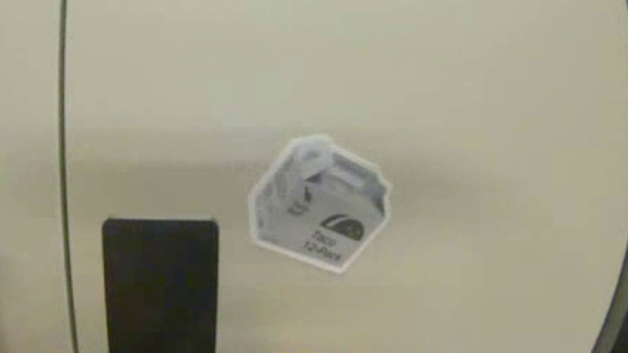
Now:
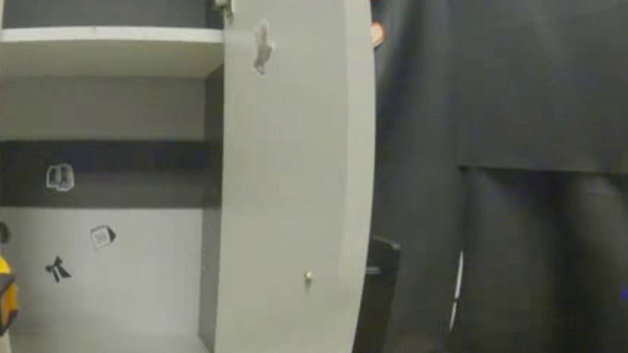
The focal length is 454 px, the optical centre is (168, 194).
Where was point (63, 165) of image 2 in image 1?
hidden
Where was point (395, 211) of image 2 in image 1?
hidden
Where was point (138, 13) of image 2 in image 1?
out of view
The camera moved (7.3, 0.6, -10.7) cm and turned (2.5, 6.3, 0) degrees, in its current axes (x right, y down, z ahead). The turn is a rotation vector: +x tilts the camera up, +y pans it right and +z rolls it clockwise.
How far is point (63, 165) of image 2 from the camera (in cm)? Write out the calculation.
Match in image 1: hidden, so can't triangulate
Depth by eye ≈ 52.8 cm
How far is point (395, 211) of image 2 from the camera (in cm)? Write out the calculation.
Match in image 1: hidden, so can't triangulate
Depth by eye ≈ 76.0 cm
